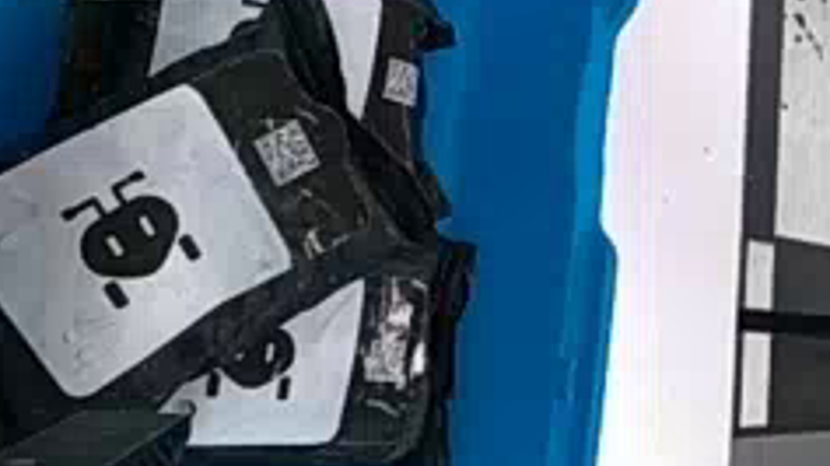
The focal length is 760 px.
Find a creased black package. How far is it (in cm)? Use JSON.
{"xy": [82, 264], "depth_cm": 17.8}
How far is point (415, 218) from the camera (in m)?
0.255
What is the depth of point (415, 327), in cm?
25.2
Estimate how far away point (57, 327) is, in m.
0.174
